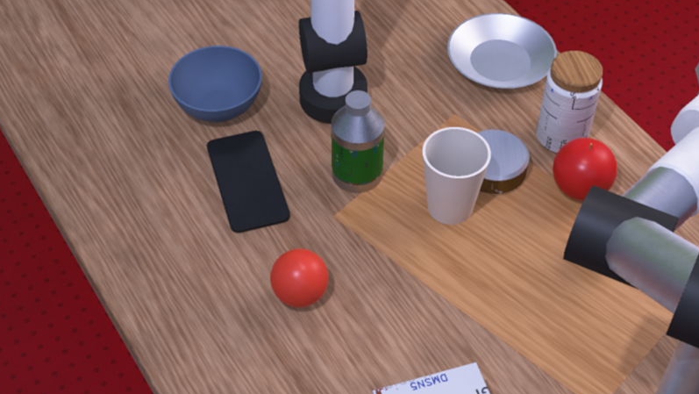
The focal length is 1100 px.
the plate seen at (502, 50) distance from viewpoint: 1.54 m
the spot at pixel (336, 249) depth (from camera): 1.32 m
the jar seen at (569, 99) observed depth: 1.34 m
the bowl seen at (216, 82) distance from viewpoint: 1.49 m
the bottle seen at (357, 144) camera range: 1.31 m
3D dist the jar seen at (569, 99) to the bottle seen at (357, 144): 0.27 m
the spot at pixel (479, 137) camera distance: 1.30 m
